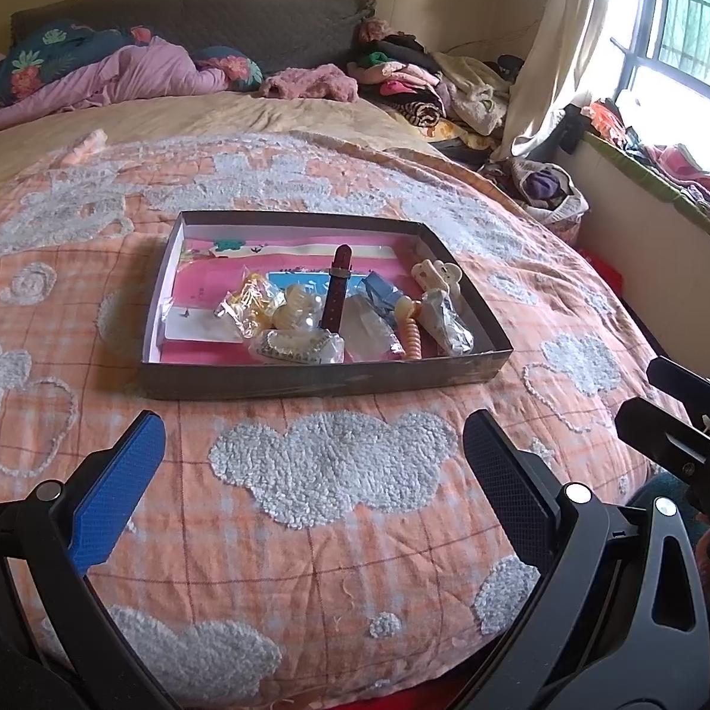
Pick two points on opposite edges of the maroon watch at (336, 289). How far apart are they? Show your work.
True span ≈ 7.2 cm
Endpoints: (327, 330), (346, 244)
Span in the image = √((346 - 327)² + (330 - 244)²) = 88 px
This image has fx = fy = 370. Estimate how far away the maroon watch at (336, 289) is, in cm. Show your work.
Distance = focal length × true span / span in the image = 370 × 7.2 / 88 = 30.3 cm
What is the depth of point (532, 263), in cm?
48.6
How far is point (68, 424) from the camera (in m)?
0.215
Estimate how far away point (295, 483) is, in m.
0.222
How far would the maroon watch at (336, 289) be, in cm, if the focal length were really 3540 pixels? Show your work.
Distance = focal length × true span / span in the image = 3540 × 7.2 / 88 = 289.6 cm
